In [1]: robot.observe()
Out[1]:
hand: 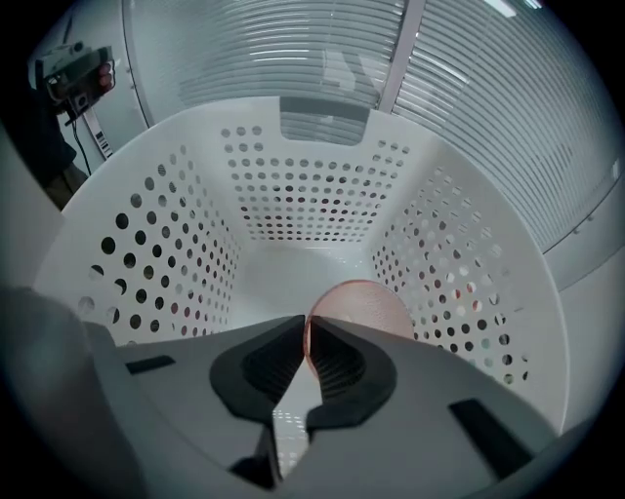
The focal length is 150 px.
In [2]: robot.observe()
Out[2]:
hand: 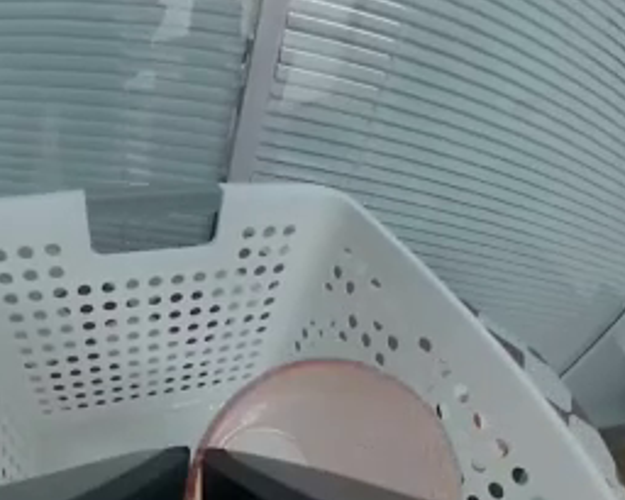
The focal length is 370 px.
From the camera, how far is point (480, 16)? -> around 45.1 centimetres
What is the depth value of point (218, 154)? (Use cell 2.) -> around 50.8 centimetres
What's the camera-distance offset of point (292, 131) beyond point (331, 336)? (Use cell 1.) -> around 29.7 centimetres
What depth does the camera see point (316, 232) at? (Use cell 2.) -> around 25.7 centimetres
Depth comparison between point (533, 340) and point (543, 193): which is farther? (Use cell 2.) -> point (533, 340)
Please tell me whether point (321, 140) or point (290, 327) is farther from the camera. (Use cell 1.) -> point (321, 140)
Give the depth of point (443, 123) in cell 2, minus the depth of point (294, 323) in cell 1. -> 44.4 centimetres
